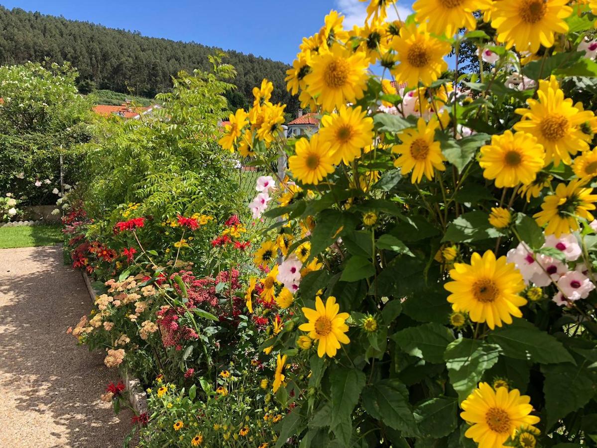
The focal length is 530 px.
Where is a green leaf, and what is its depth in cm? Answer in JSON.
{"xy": [530, 343], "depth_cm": 61.5}
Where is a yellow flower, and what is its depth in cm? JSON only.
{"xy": [486, 289], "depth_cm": 59.8}
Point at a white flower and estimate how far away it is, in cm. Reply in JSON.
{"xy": [564, 245], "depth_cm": 63.2}
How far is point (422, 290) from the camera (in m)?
0.723
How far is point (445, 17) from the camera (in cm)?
58.7
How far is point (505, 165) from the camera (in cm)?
58.4
